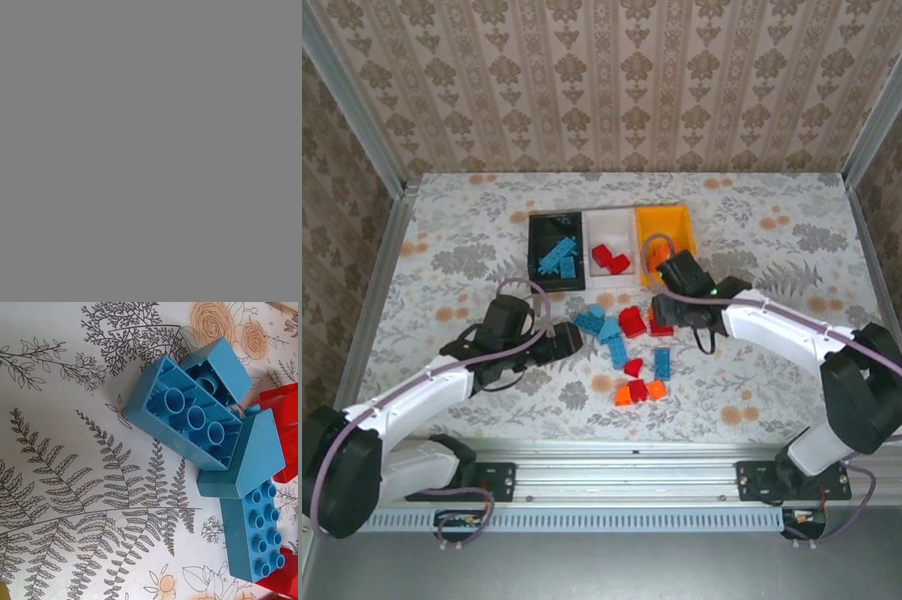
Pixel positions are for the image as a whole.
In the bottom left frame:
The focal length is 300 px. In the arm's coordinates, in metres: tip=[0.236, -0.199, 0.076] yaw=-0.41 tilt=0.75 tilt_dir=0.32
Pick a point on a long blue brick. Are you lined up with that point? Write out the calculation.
Long blue brick: pixel (254, 531)
Where the gripper would land if lowered vertically: (82, 557)
Gap right in the image ≈ 0.107 m
Gap up in the image ≈ 0.006 m
Image right, in the arm's axes = (cos(yaw), sin(yaw)) = (cos(-0.41), sin(-0.41)) = (0.917, -0.399)
Image up, in the arm's axes = (-sin(yaw), cos(yaw)) = (0.399, 0.917)
Move = gap right * image right + gap up * image up = 0.107 * (0.917, -0.399) + 0.006 * (0.399, 0.917) = (0.101, -0.037) m
Target = tip + move = (0.236, -0.199) + (0.101, -0.037) = (0.337, -0.236) m
Length of the move = sqrt(0.101^2 + (-0.037)^2) = 0.108 m
Lined up (within 0.02 m)? 0.108 >= 0.02, so no
